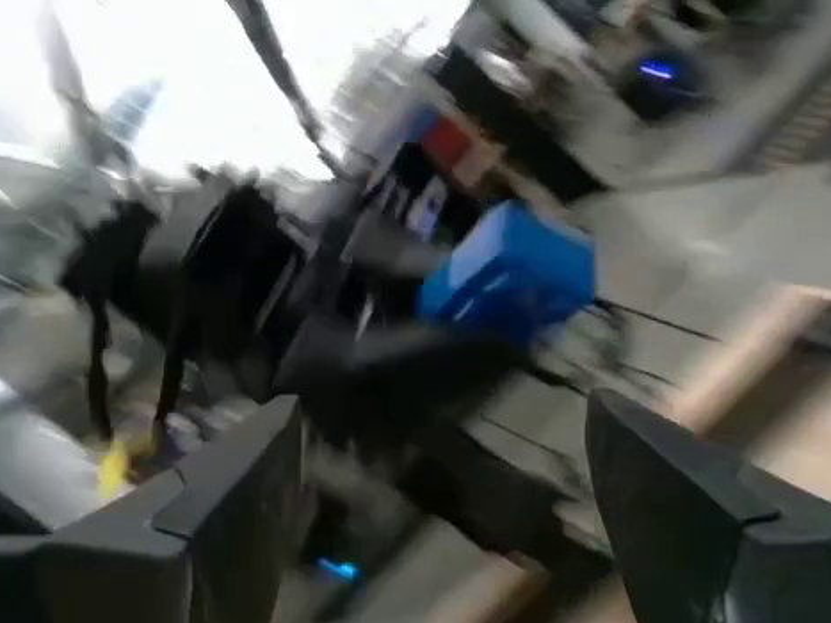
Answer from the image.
How far away does the blue block at x=511, y=285 sit from the point where this was shot?
Answer: 17.7 centimeters
What's the minimum gripper opening that fits around the blue block at x=511, y=285?
Answer: 4.8 centimeters
